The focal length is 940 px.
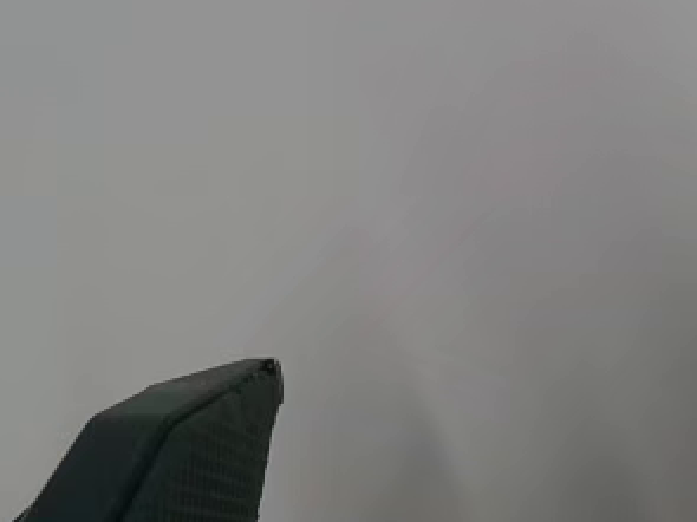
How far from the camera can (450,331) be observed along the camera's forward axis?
0.14 meters

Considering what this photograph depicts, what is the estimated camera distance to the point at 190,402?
8.1 cm

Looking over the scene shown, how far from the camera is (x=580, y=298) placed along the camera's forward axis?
0.14m

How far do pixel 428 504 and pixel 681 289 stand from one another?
0.167 feet

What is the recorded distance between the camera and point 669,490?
4.66 inches

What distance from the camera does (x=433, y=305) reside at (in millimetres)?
149

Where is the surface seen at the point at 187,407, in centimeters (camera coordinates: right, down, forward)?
(-1.3, 1.2, 8.0)

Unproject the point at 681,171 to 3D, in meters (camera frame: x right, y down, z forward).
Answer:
(0.056, -0.015, 0.154)

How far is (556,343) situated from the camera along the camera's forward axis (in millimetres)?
139

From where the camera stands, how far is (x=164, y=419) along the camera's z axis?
7.6 cm

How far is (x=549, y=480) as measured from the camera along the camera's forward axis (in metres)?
0.12

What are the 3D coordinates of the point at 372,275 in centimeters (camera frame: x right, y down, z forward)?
(0.4, 0.2, 15.6)

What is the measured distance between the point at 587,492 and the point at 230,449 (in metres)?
0.06

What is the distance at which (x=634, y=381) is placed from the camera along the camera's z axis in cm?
13.1
